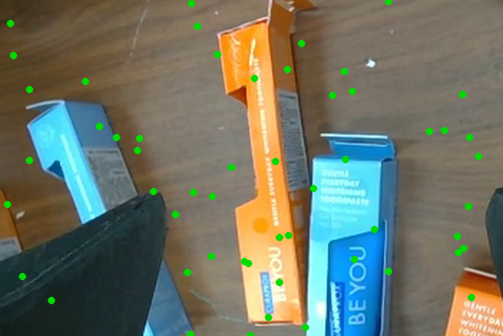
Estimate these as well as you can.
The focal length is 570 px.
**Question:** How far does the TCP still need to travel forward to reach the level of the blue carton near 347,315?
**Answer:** 3.3 centimetres

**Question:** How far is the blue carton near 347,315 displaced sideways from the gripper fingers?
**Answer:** 1.1 centimetres right

